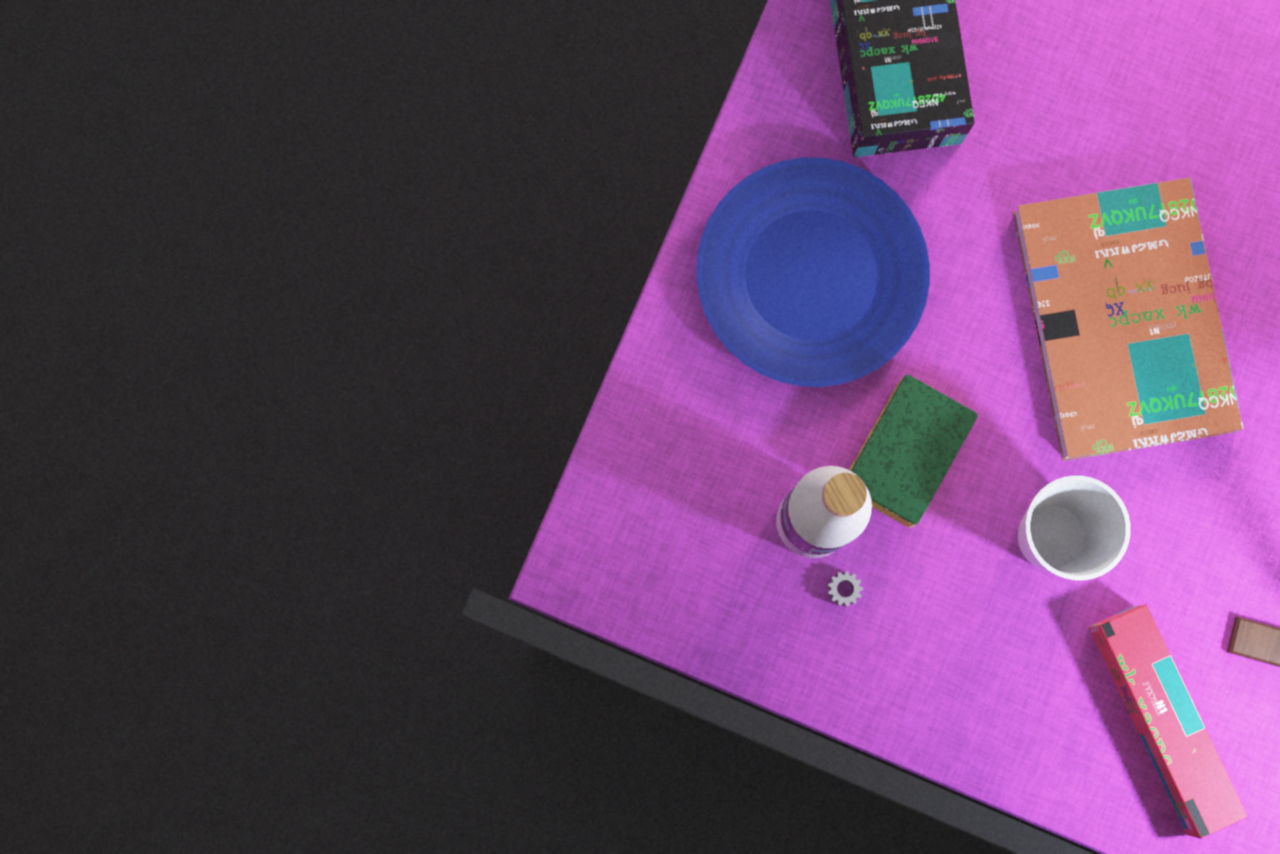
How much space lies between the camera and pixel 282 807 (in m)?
2.470

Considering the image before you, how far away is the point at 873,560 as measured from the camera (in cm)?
159.4

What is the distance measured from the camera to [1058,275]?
1605mm

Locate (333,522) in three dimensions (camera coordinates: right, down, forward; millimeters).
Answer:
(-395, 123, 2518)

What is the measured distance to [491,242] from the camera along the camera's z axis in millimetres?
2568

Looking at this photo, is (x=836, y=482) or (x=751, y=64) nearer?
(x=836, y=482)

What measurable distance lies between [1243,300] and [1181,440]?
130 mm

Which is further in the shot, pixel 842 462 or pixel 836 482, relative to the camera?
pixel 842 462

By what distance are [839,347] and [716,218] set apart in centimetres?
14.7

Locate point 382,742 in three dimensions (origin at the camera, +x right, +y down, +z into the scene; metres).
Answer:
(-0.327, 0.401, 2.482)

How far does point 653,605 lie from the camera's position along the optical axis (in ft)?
5.206

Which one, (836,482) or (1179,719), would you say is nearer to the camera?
(836,482)

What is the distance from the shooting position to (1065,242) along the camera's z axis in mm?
1609

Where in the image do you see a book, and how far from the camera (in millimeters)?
(1127, 319), 1601 millimeters

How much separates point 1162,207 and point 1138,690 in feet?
1.303

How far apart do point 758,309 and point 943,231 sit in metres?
0.169

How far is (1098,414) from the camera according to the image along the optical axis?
5.217 feet

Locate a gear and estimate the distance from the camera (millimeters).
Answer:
(852, 583), 1577 millimeters

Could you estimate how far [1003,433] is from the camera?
1.609 m
